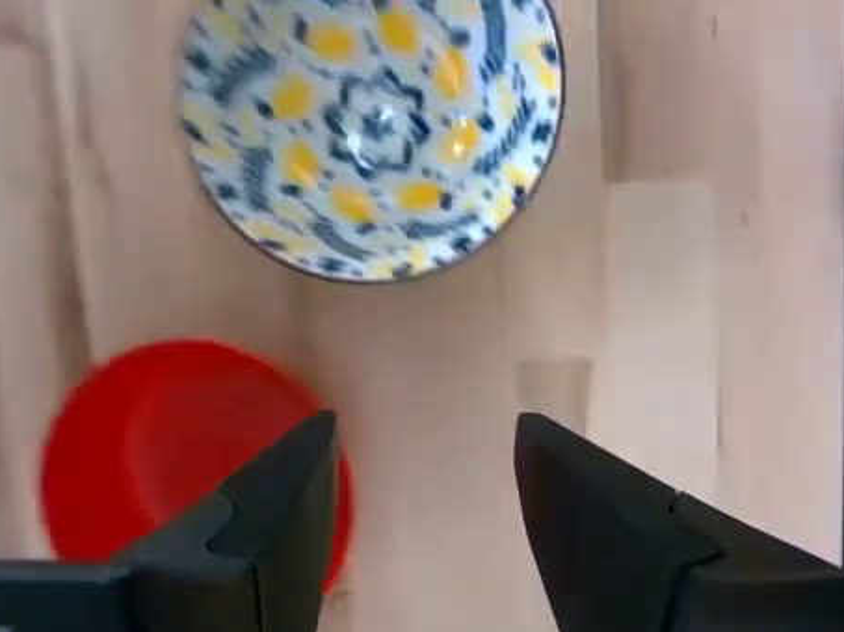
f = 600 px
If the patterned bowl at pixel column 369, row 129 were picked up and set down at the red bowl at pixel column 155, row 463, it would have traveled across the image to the left.
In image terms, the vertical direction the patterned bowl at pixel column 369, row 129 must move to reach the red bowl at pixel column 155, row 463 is down.
